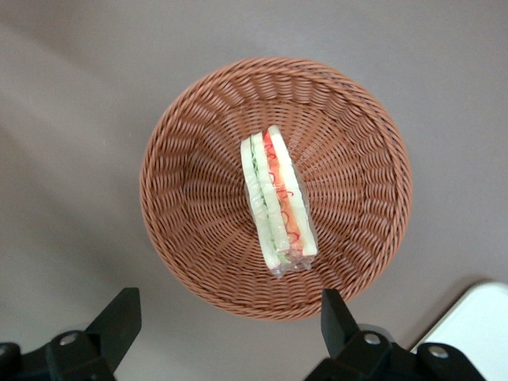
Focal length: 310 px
Operator: Which is the farther of the reddish-brown wicker basket located at (175, 238) and the sandwich located at (277, 199) from the gripper's fingertips?
Robot: the reddish-brown wicker basket
Operator: When the cream tray located at (476, 325) is moved to the reddish-brown wicker basket located at (175, 238), does it go right or left in the photo?
Robot: left
Operator: In this photo, which way must the reddish-brown wicker basket located at (175, 238) travel vertically to reach the cream tray located at (476, 325): up or down?
Robot: down
